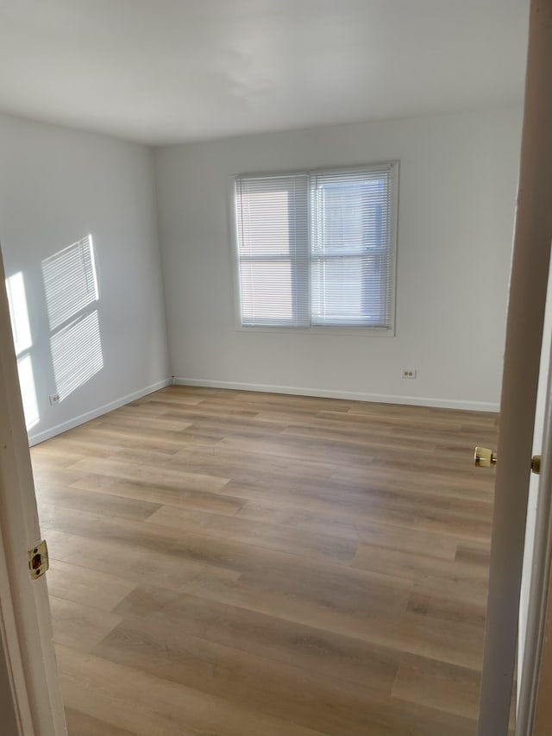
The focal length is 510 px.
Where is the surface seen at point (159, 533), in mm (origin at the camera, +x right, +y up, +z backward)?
(-642, -917, -2812)

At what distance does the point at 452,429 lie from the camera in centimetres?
426

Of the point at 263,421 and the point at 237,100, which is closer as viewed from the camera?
the point at 237,100

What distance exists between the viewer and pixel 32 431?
422 cm

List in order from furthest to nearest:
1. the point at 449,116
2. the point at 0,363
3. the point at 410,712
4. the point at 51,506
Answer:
the point at 449,116 > the point at 51,506 > the point at 410,712 > the point at 0,363

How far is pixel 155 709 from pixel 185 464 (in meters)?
2.07

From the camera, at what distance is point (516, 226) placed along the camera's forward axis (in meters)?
0.90

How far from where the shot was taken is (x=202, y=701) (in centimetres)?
175

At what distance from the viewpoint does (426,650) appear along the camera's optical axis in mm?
1939

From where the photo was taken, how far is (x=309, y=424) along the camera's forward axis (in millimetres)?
4516

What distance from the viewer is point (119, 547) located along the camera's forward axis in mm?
2688

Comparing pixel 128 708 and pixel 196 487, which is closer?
pixel 128 708

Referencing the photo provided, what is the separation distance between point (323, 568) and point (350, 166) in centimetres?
361

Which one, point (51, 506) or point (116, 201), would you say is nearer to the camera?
point (51, 506)

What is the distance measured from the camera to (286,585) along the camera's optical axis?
234cm

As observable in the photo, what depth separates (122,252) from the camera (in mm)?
5102

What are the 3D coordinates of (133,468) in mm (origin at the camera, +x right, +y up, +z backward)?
(-1039, -728, -3699)

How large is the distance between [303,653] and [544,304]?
1634mm

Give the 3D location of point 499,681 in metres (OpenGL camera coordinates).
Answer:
(0.48, -0.68, -1.10)

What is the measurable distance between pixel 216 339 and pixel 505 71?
358 cm

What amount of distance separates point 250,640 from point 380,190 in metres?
3.90

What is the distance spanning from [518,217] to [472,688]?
5.41 feet

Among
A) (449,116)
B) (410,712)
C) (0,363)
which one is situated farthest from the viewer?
(449,116)
